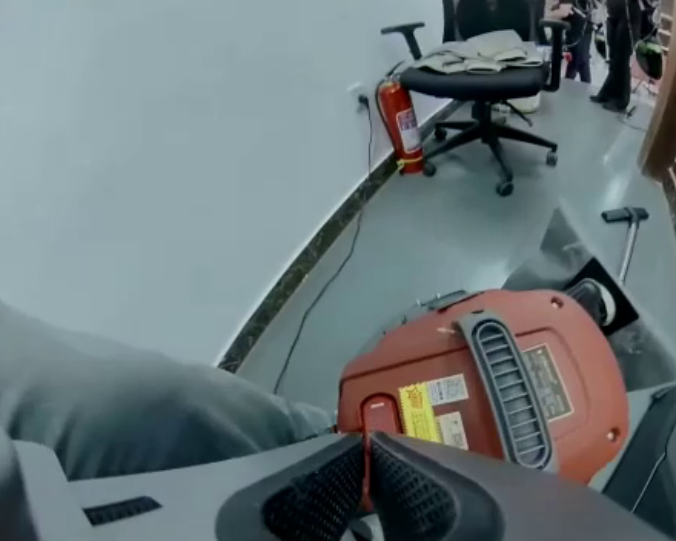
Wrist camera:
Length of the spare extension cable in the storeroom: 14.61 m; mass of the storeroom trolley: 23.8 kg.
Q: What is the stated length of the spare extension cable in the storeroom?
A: 14.61 m
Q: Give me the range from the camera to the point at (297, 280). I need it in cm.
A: Close to 94.8 centimeters.
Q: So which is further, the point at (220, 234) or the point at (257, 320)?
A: The point at (257, 320) is the farther one.
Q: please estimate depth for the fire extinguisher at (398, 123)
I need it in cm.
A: Somewhere near 96.4 centimeters.
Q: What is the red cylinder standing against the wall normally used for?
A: Putting out small fires.
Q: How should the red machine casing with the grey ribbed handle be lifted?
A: It should be gripped firmly by its grey ribbed handle and kept level while being lifted.
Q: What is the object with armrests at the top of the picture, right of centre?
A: It is a black office chair on casters.
